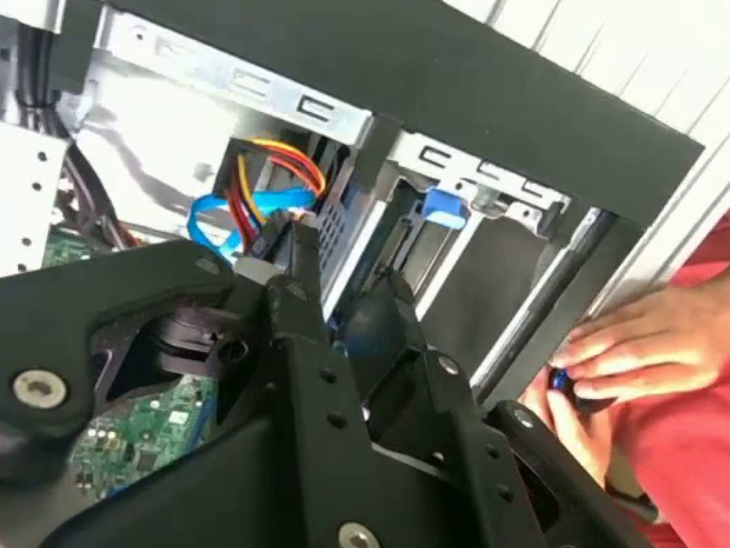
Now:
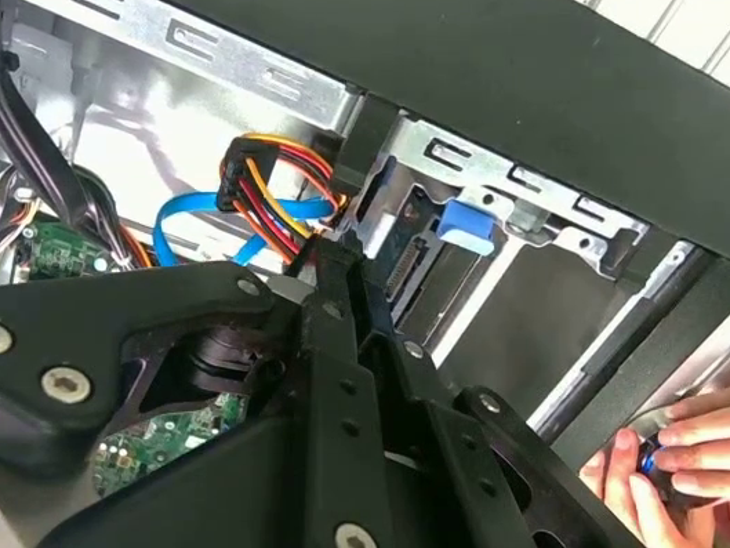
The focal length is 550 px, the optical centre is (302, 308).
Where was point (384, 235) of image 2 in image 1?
[377, 218]
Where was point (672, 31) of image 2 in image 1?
[560, 27]
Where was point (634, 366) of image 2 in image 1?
[565, 301]
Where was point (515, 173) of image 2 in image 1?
[482, 167]
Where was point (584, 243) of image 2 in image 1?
[526, 214]
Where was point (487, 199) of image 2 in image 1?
[458, 186]
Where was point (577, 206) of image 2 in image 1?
[524, 188]
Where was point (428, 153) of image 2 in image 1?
[421, 157]
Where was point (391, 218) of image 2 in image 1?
[383, 205]
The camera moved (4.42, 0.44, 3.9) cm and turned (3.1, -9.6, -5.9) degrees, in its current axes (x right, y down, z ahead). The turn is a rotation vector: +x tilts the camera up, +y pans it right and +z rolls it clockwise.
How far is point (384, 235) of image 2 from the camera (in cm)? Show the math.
Match in image 1: (377, 218)
Lens distortion: small
Without the rotation = (377, 218) rotated by (-3.1, 9.6, 5.9) degrees = (481, 259)
Parallax in x = 481 - 384 = 97 px
Pixels from centre = 481 - 302 = 179 px
Depth = (focal length × move right - pixels from centre × move ahead) / parallax = (550 × 4.42 - 179 × 3.9) / 97 = (2431 - 698.1) / 97 = 1732.9 / 97 = 17.9 cm
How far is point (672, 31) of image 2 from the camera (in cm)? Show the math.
Match in image 1: (560, 27)
Lens distortion: small
Without the rotation = (560, 27) rotated by (-3.1, 9.6, 5.9) degrees = (704, 71)
Parallax in y = 71 - 31 = 40 px
Pixels from centre = 71 - 308 = -237 px
Depth = (focal length × move down - pixels from centre × move ahead) / parallax = (550 × 0.44 - (-237) × 3.9) / 40 = (242 - (-924.3)) / 40 = 1166.3 / 40 = 29.2 cm
